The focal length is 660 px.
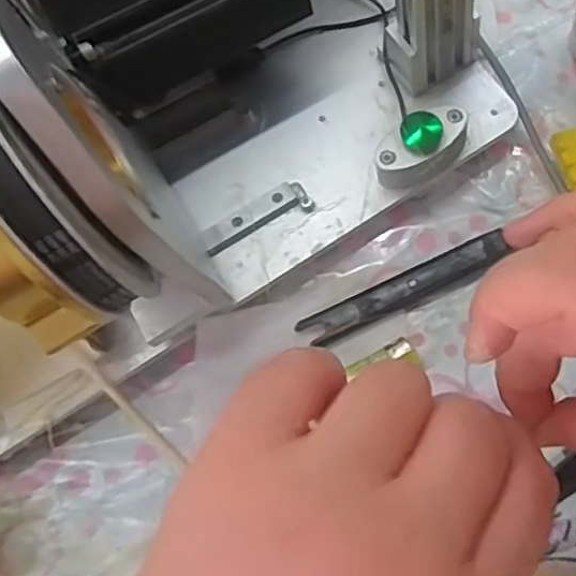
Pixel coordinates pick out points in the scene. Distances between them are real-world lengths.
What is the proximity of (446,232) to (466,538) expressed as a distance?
24.5 centimetres

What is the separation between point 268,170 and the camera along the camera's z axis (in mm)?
390

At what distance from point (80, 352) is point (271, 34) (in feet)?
0.682

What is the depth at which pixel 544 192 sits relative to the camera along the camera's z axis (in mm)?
372

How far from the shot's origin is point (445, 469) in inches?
6.35

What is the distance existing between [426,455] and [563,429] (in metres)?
0.050

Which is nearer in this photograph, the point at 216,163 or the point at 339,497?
the point at 339,497

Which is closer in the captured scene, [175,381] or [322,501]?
[322,501]

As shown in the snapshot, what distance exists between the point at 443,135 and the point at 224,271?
0.139 metres

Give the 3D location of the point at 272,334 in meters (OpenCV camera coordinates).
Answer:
(-0.005, 0.023, 0.378)

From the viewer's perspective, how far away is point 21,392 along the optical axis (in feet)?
1.235

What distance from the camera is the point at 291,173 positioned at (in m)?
0.386

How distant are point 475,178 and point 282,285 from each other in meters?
0.130

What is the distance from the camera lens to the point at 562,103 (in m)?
0.384

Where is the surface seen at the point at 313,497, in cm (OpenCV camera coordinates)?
(0.7, 4.5, 15.7)

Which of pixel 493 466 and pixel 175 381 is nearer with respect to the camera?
pixel 493 466

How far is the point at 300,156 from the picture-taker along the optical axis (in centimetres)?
38.9

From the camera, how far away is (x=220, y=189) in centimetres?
39.0

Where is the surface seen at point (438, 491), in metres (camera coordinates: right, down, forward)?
(0.036, 0.046, 0.159)

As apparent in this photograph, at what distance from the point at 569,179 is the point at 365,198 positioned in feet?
0.386

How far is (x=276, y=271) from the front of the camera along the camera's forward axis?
370 millimetres
